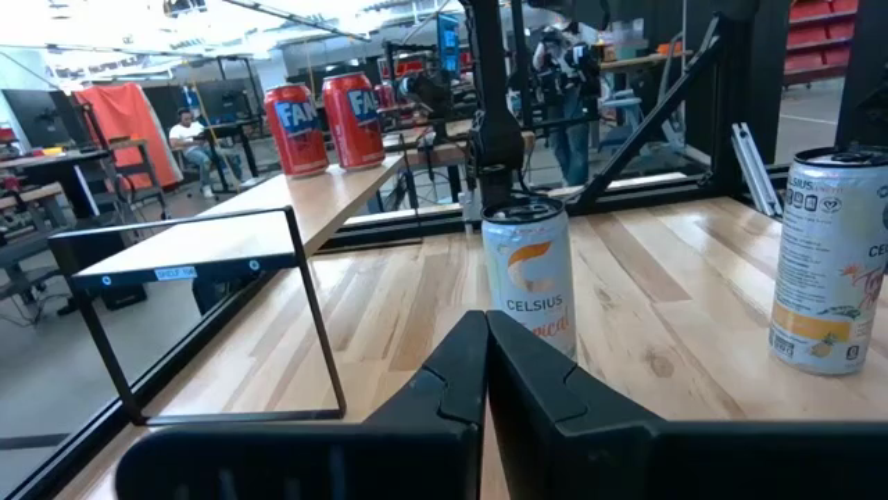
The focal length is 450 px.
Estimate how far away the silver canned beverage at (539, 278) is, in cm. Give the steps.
Actual size ≈ 5.4 cm
Edge pixels: (490, 283), (570, 275)
Apparent size = √((570 − 490)² + (283 − 275)²) = 80 px
Depth = focal length × actual size / apparent size = 450 × 5.4 / 80 = 30.4 cm
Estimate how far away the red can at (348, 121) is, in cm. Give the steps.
Actual size ≈ 6.6 cm
Edge pixels: (329, 125), (378, 117)
Apparent size = √((378 − 329)² + (125 − 117)²) = 50 px
Depth = focal length × actual size / apparent size = 450 × 6.6 / 50 = 59.4 cm
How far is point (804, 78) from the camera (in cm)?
419.2
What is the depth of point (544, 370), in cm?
7.3
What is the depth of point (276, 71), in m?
4.015
